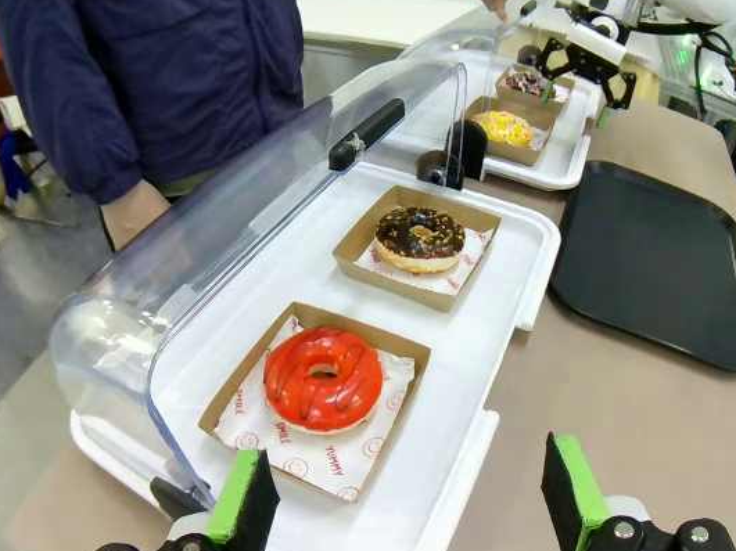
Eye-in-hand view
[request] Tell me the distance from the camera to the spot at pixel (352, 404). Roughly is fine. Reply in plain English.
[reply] 361 mm, roughly.
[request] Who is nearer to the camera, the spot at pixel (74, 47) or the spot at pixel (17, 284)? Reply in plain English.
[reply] That would be the spot at pixel (74, 47).
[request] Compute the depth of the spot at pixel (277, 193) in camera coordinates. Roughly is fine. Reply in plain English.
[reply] It's about 288 mm away.
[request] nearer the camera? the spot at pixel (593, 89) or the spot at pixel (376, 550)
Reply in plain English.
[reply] The spot at pixel (376, 550) is nearer the lens.
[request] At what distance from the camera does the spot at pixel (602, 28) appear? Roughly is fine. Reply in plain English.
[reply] Roughly 535 mm from the viewpoint.
